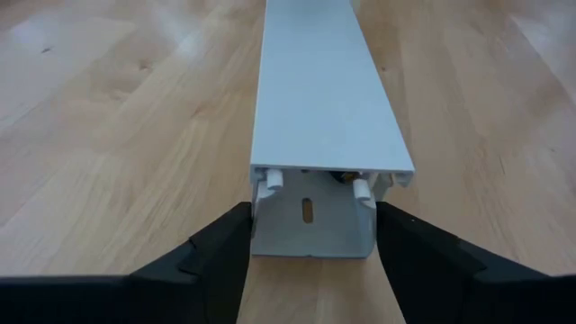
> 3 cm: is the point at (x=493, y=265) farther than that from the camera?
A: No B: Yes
B
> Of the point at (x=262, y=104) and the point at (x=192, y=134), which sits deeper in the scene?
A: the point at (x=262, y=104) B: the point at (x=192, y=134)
B
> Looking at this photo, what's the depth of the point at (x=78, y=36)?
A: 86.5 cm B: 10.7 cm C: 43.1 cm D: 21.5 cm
D
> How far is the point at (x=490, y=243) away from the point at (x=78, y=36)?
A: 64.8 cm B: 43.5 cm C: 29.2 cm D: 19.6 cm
C
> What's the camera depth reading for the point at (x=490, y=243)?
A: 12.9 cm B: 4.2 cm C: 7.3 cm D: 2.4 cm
A
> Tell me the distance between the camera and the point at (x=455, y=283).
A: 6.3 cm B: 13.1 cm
A
